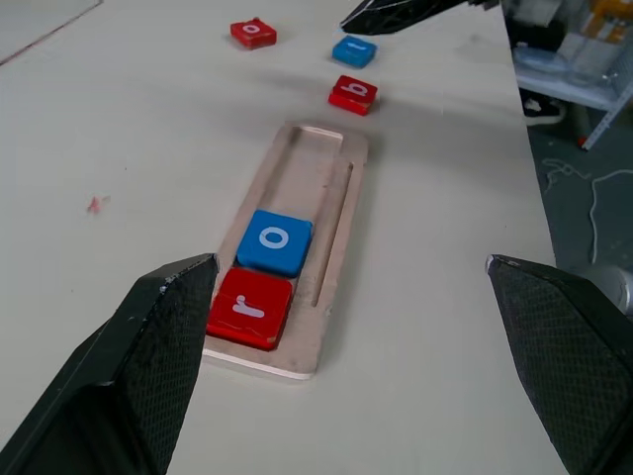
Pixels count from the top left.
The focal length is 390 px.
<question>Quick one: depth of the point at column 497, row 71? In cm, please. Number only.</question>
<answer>36.8</answer>
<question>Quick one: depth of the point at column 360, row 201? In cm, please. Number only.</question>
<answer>22.8</answer>
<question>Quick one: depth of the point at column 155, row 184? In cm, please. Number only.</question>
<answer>21.5</answer>
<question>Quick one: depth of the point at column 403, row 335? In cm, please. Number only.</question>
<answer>17.8</answer>
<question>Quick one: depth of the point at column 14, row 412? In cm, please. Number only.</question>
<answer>13.6</answer>
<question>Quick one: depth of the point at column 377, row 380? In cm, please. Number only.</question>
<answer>16.3</answer>
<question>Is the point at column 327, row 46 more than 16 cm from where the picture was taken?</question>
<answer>yes</answer>
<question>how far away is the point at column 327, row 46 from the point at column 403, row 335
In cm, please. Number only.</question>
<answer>27.9</answer>
